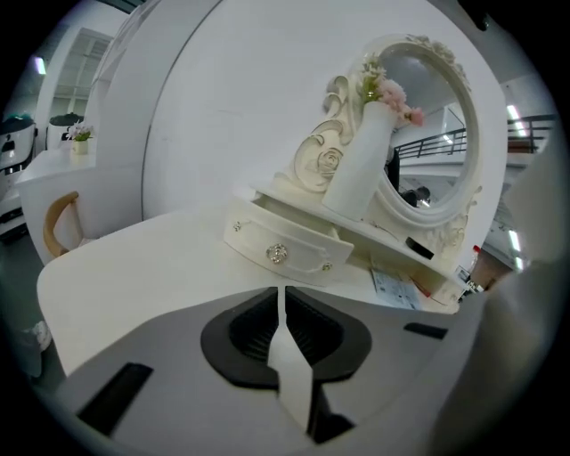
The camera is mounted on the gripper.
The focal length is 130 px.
the pulled-out drawer near (x=289, y=251) depth: 0.161 m.
closer to viewer pixel (x=327, y=265) vs pixel (x=169, y=161): Pixel (x=327, y=265).
pixel (x=330, y=231) camera depth: 0.230 m.
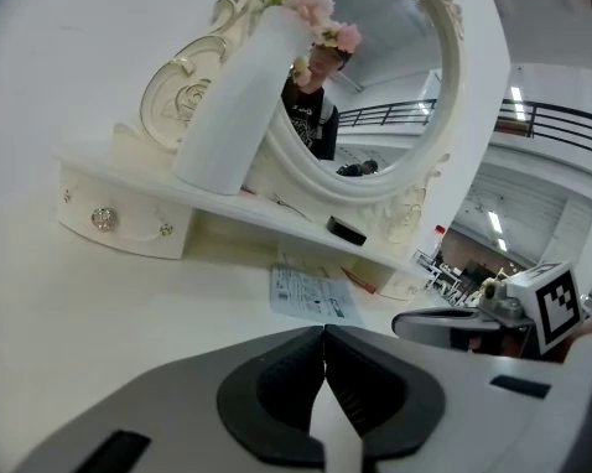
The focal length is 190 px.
pixel (x=253, y=313) depth: 0.196 m.
closer to viewer pixel (x=227, y=216) vs pixel (x=300, y=342): Pixel (x=300, y=342).
pixel (x=367, y=187) camera depth: 0.366 m.
